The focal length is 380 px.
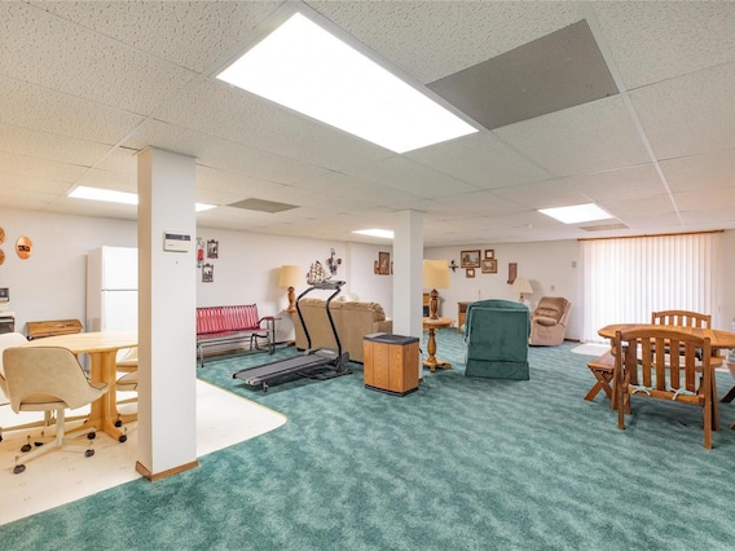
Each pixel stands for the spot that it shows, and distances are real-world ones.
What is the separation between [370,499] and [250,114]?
2.32m

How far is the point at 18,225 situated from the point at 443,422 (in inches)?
228

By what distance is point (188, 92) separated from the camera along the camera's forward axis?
5.94 feet

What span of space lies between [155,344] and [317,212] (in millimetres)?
2907

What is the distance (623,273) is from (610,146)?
246 inches

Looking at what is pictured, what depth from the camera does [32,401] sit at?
285 centimetres

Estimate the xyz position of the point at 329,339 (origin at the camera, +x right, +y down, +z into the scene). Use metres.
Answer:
(-0.63, 1.08, 6.36)

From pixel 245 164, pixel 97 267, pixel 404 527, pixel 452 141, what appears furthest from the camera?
pixel 97 267

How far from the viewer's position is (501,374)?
16.5ft

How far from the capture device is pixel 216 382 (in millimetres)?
5026

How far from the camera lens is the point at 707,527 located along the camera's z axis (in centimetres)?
196

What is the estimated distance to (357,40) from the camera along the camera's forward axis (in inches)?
54.9

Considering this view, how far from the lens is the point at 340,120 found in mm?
2140

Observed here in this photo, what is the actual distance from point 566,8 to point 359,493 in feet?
8.53

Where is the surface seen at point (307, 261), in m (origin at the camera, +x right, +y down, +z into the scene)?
(-1.32, -0.30, 8.43)

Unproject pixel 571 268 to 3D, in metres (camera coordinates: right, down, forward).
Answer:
(4.57, -0.16, 8.23)

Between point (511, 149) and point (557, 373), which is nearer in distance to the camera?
point (511, 149)

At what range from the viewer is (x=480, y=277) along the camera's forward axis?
9.77m

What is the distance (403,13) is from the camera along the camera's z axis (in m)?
1.24

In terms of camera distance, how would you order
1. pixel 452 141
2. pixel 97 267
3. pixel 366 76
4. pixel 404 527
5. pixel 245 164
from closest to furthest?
1. pixel 366 76
2. pixel 404 527
3. pixel 452 141
4. pixel 245 164
5. pixel 97 267

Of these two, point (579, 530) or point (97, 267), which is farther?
point (97, 267)

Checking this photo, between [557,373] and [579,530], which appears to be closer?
[579,530]

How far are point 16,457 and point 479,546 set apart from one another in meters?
3.34
